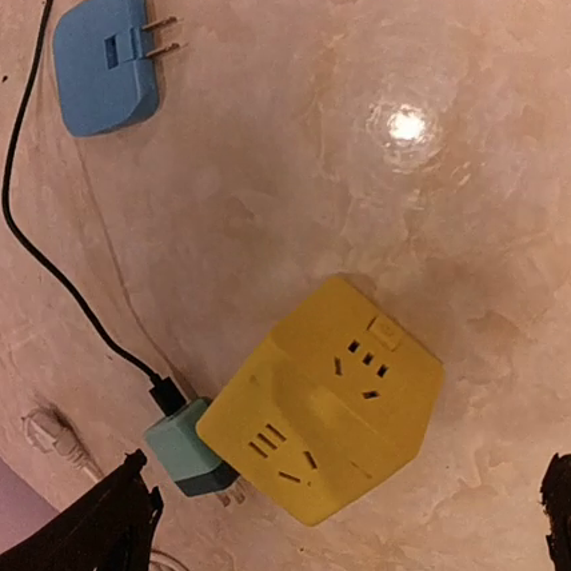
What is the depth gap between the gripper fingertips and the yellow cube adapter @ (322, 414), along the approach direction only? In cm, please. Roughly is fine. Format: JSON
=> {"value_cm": 4}
